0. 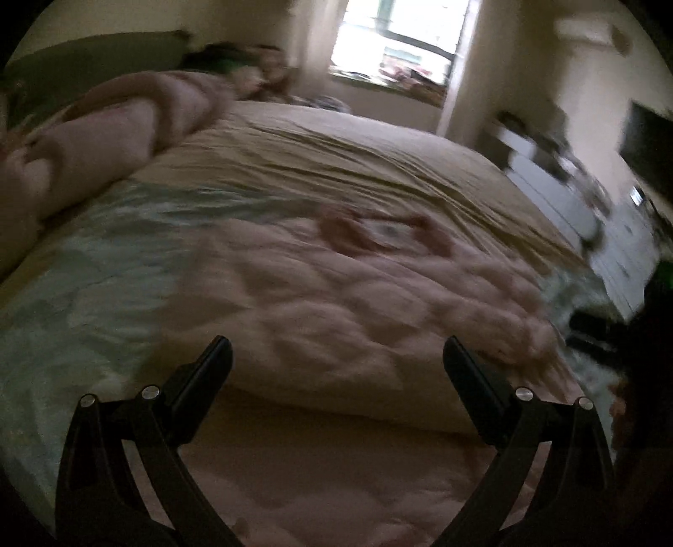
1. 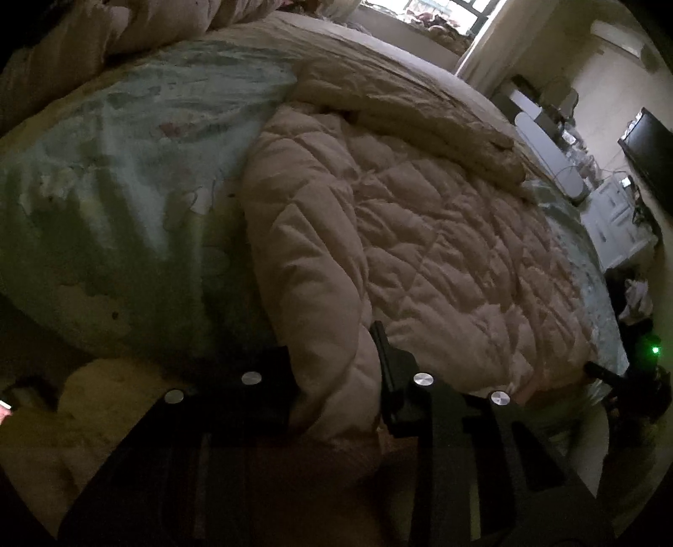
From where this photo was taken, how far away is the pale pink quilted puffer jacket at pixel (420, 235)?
Roughly 19.2 cm.
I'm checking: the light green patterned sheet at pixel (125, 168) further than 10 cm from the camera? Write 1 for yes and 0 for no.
1
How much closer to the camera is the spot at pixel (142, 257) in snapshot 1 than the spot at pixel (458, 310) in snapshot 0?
11.5 cm.
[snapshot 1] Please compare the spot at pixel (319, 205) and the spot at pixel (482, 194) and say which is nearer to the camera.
The spot at pixel (319, 205).
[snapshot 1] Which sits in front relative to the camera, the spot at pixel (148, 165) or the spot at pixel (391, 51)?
The spot at pixel (148, 165).
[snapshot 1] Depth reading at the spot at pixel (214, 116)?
Roughly 25.7 cm.
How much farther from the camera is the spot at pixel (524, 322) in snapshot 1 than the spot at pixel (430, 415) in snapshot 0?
3.0 cm.
